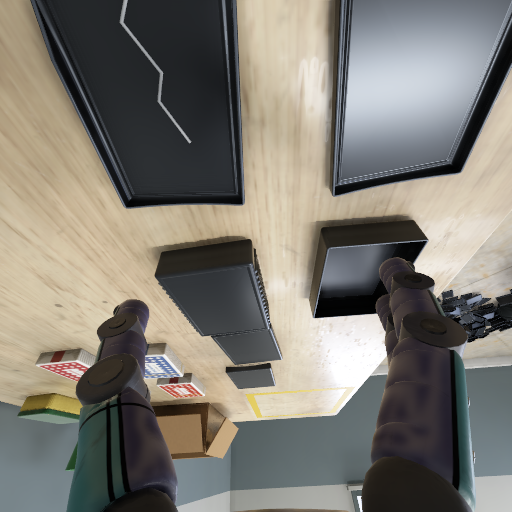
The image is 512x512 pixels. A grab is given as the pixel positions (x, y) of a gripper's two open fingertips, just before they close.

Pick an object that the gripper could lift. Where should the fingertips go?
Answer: [[154, 267], [268, 260]]

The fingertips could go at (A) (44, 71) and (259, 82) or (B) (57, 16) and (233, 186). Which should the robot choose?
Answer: A

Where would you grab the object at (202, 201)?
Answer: [[71, 131], [264, 128]]

